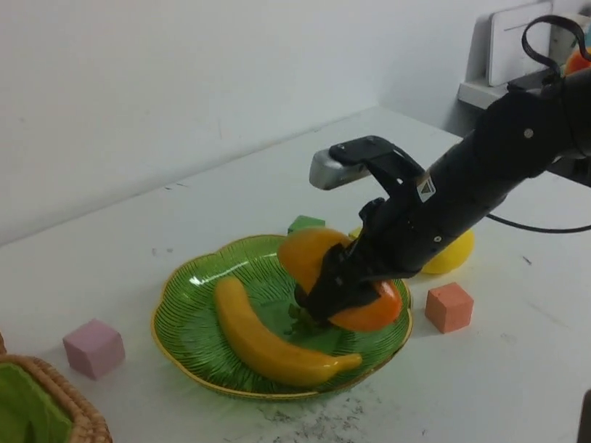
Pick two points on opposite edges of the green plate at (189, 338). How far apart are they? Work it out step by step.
Real span ~ 22.8 cm
Edges: (166, 281), (383, 364)
Span in the image = sqrt((383 - 166)**2 + (364 - 281)**2) = 232 px
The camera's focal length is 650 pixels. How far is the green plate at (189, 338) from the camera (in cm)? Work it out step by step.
Distance = focal length * real span / span in the image = 650 * 22.8 / 232 = 63.9 cm
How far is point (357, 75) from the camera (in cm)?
106.4
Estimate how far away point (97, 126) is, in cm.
77.2
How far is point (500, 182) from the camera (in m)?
0.477
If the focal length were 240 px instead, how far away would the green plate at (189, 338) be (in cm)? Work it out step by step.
Distance = focal length * real span / span in the image = 240 * 22.8 / 232 = 23.6 cm
